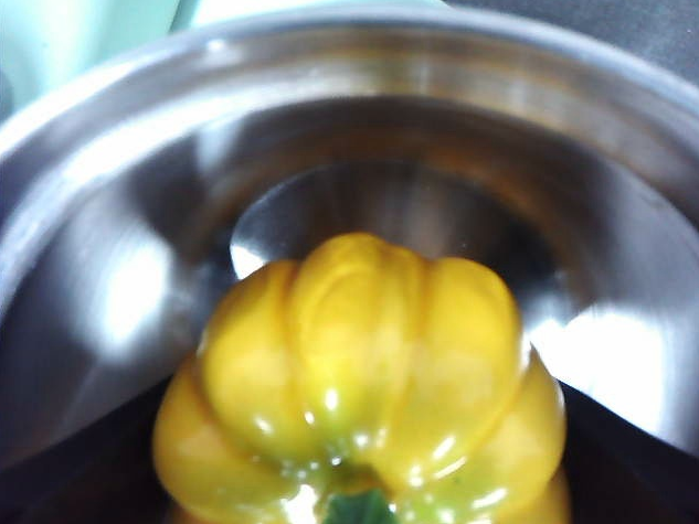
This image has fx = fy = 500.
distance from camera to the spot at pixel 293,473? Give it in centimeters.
~7.4 cm

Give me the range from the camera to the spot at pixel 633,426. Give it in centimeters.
~8.7 cm

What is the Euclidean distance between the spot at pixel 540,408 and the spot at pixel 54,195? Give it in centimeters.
~10.8 cm

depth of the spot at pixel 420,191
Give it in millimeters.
~142 mm

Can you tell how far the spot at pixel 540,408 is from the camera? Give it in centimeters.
~8.0 cm

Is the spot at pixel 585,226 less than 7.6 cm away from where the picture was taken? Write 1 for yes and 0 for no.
0

